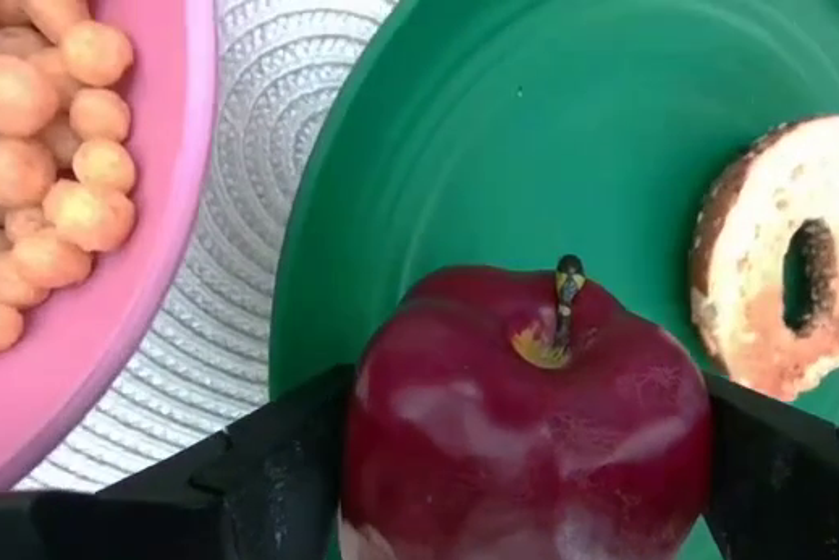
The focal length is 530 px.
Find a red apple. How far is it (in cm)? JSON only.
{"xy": [531, 429], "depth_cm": 7.4}
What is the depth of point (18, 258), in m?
0.091
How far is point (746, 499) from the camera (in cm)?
7.9
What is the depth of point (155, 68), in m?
0.087
